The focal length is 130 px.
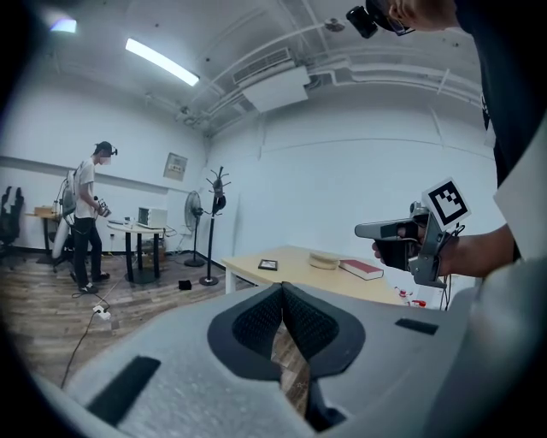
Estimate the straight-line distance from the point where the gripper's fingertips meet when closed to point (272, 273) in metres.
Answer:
0.618

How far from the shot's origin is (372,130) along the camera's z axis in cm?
116.2

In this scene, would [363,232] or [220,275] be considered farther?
[220,275]

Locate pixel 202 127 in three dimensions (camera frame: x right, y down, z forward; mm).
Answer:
(-1792, -2205, 2463)

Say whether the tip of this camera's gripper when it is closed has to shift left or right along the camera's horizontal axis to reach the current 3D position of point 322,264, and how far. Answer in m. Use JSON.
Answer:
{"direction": "right", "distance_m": 0.297}

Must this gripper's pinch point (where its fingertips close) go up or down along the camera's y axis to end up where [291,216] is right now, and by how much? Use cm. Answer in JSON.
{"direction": "up", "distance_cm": 7.7}

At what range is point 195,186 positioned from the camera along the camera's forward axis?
2.772 m

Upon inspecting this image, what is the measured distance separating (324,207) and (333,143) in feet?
2.727

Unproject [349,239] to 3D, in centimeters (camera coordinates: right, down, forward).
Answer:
(77.0, 21.8, 126.3)

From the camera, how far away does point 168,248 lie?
2342 millimetres

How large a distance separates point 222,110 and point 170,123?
1.223 meters

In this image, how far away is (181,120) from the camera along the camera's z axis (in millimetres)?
2094

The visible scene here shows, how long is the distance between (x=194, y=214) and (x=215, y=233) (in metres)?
0.552

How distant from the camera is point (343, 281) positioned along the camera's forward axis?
2.008ft

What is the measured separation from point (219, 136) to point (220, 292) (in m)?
3.330

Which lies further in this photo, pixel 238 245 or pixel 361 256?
pixel 238 245

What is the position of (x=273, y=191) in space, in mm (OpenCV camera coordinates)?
(-40, -389, 1796)

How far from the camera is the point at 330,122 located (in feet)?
4.693

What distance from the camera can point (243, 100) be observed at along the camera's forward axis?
1.874 m

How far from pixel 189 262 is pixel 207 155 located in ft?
8.457

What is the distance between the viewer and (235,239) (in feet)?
6.952

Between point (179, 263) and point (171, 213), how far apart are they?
3.607ft

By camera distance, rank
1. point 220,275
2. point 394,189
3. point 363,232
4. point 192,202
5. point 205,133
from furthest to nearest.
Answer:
point 205,133, point 192,202, point 220,275, point 394,189, point 363,232

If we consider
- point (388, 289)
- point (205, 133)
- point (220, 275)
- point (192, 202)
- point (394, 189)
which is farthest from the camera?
point (205, 133)

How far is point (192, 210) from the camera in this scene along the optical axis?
221.0 cm

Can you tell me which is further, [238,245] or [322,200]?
[238,245]

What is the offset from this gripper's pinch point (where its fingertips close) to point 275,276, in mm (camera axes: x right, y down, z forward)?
(-14, 249, 527)
